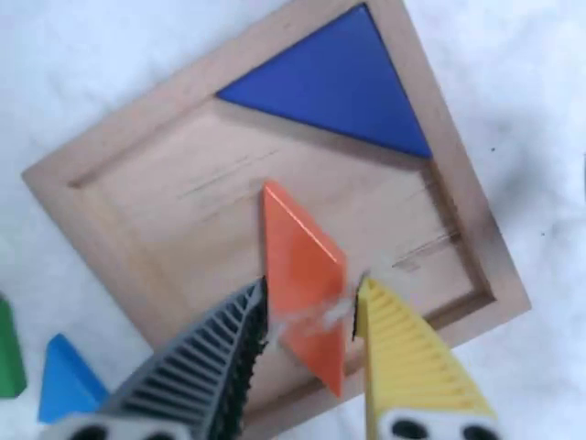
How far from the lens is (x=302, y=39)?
115 mm

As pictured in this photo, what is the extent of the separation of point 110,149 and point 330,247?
7.2cm

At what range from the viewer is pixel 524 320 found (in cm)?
15.0

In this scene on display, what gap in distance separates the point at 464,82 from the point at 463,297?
7.2 centimetres

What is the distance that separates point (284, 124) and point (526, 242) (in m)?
0.091

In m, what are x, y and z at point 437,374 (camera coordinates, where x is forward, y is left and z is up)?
(0.088, -0.031, -0.033)

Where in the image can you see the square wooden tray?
(458, 183)

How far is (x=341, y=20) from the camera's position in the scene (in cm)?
11.4

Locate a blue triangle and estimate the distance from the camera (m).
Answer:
(339,82), 0.118 m

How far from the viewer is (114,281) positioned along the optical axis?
13.7 cm

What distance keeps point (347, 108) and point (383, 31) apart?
0.89 inches

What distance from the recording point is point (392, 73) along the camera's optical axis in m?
0.118

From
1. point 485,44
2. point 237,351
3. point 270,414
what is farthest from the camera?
point 270,414

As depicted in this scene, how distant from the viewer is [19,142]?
13.0cm

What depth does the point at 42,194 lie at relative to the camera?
0.417 feet

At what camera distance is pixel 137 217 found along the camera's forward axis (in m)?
0.135

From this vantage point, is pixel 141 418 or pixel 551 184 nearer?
pixel 141 418

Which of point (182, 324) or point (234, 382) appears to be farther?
point (182, 324)

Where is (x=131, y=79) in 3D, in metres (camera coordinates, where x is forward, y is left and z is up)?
(0.126, 0.049, 0.043)
